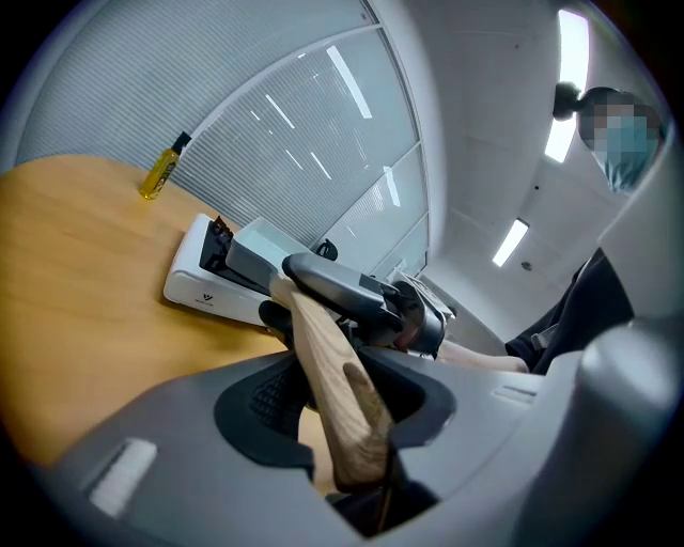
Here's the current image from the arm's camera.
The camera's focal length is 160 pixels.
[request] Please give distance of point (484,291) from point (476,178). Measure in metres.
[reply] Roughly 2.375 m.
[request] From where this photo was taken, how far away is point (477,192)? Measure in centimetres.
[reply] 189.1 cm from the camera.
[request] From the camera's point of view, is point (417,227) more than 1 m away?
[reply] Yes
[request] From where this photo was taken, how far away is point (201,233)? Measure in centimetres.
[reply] 25.8 cm or so.
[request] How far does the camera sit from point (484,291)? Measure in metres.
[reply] Looks like 2.825 m.
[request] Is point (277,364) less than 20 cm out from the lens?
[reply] Yes
